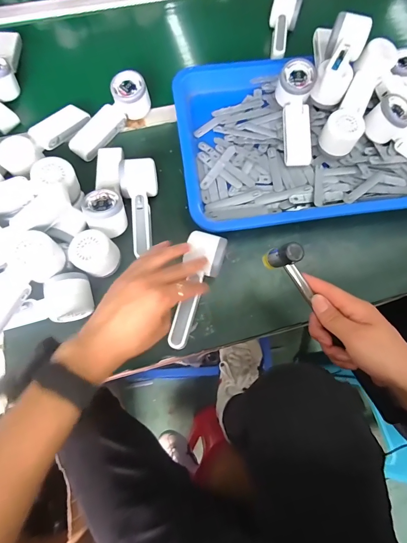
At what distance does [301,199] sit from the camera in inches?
19.20

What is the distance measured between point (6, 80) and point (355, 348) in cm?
70.8

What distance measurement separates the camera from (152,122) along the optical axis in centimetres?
56.1

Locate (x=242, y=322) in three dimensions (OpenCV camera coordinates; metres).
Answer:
(0.056, 0.074, 0.448)

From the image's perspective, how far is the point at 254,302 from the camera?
17.99 inches

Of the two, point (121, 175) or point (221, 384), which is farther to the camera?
point (221, 384)

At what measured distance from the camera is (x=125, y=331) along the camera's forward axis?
0.32 metres

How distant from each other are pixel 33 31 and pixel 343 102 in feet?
2.37

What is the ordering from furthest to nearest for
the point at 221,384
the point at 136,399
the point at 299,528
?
the point at 136,399 > the point at 221,384 > the point at 299,528

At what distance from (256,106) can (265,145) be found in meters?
0.09

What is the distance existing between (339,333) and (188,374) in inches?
20.08

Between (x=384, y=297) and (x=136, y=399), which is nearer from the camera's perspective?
(x=384, y=297)

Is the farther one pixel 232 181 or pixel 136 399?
pixel 136 399

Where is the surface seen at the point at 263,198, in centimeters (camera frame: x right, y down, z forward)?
(9.7, -11.9, 49.8)

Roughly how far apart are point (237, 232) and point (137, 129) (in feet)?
0.89

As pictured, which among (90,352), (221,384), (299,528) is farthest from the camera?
(221,384)

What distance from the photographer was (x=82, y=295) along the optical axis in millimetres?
427

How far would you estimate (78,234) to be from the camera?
1.426 ft

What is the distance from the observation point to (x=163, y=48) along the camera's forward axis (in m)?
0.92

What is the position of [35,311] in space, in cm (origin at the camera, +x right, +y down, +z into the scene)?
(-22.3, 5.3, 40.7)

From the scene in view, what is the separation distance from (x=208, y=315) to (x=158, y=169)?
0.27m

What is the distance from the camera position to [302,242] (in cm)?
48.8

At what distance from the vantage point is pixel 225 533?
421 mm
